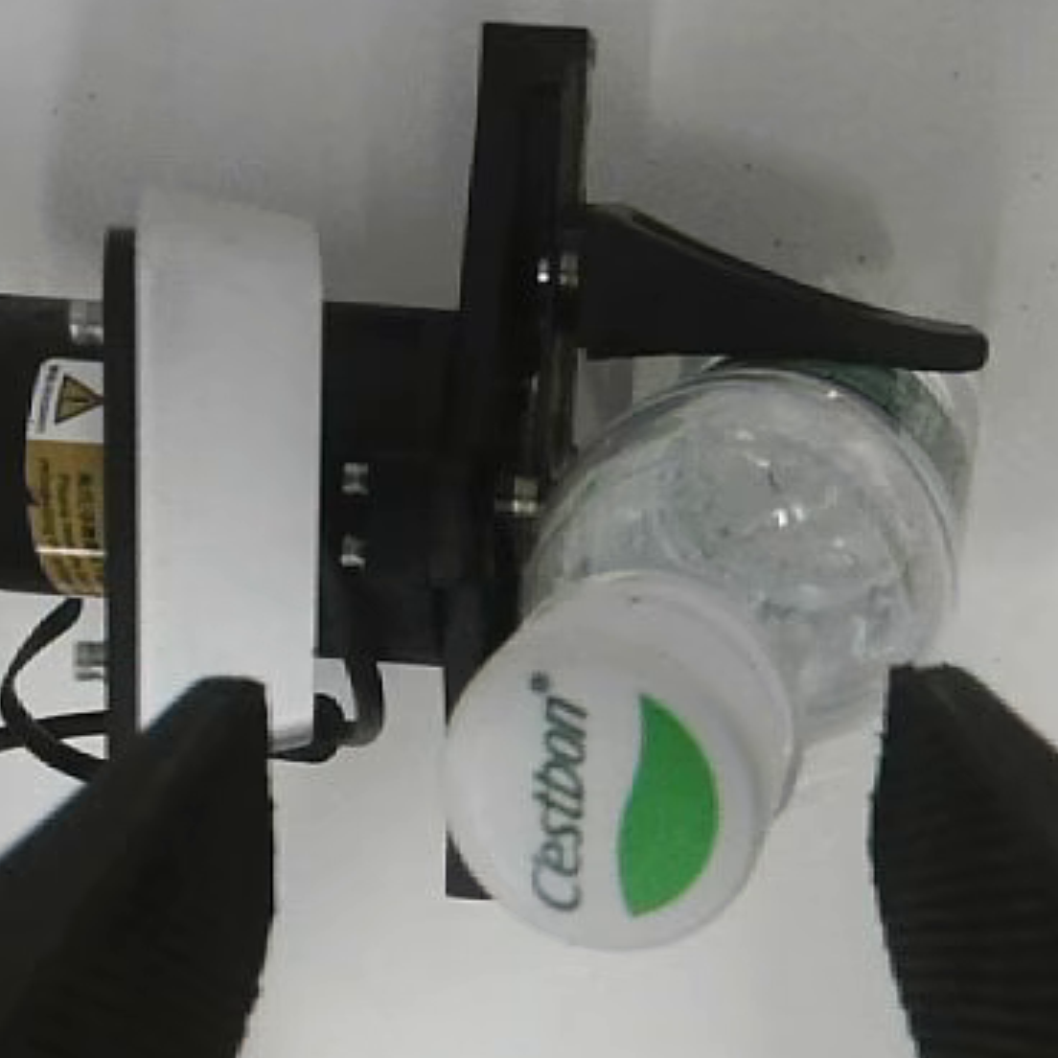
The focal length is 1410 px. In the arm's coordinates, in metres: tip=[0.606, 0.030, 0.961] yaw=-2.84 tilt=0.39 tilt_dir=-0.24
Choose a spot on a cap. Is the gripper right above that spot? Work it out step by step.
Cap: pixel (631, 763)
Spot straight below the gripper: (645, 687)
Error right in the image ≈ -0.001 m
Error up in the image ≈ -0.007 m
Image right, in the arm's axes = (cos(yaw), sin(yaw)) = (cos(-2.84), sin(-2.84)) = (-0.955, -0.297)
Image up, in the arm's axes = (-sin(yaw), cos(yaw)) = (0.297, -0.955)
Move = error right × image right + error up × image up = -0.001 × (-0.955, -0.297) + (-0.007) × (0.297, -0.955) = (-0.001, 0.007) m
Target = tip + move = (0.606, 0.030) + (-0.001, 0.007) = (0.605, 0.037) m
Length of the move = √((-0.001)² + 0.007²) = 0.007 m
Lined up (within 0.02 m)? 0.007 < 0.02, so yes
